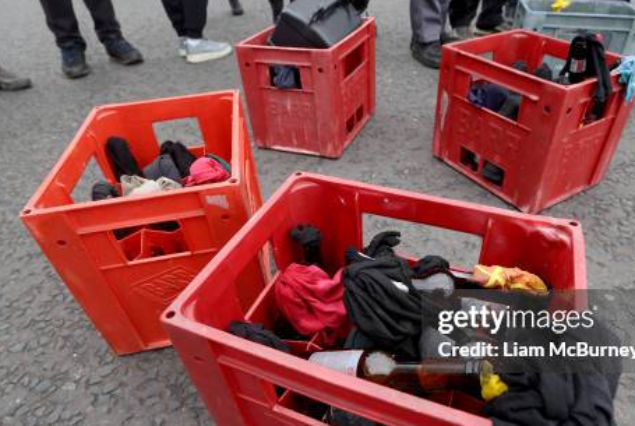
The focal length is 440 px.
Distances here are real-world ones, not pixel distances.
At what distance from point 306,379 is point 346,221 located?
549 mm

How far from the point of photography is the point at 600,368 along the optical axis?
0.65 m

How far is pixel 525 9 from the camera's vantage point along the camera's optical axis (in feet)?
7.99

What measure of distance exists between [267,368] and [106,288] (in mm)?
620

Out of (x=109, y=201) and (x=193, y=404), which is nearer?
(x=109, y=201)

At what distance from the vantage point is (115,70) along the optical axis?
334 cm

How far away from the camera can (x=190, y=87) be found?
3.04m

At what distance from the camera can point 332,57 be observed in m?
1.86

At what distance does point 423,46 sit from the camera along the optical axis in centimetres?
302

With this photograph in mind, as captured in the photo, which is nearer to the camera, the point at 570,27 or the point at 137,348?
the point at 137,348

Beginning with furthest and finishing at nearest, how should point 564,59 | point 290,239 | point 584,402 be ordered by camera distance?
1. point 564,59
2. point 290,239
3. point 584,402

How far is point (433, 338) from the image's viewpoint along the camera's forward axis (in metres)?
0.89

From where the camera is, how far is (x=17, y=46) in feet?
13.1

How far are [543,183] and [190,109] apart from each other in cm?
129

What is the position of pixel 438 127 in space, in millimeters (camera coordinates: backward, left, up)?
(-2037, -566, 393)

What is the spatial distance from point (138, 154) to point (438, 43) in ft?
7.23

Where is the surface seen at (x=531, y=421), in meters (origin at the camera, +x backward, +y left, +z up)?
(-0.57, -0.29, -0.29)

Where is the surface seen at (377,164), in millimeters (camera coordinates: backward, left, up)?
(-2142, -294, 235)

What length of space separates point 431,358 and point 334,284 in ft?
1.03

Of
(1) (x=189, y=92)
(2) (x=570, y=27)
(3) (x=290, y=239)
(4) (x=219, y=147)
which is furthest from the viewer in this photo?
(1) (x=189, y=92)

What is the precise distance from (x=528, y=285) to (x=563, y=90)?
0.76 meters

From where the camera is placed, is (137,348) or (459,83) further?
(459,83)

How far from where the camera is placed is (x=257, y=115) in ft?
7.21
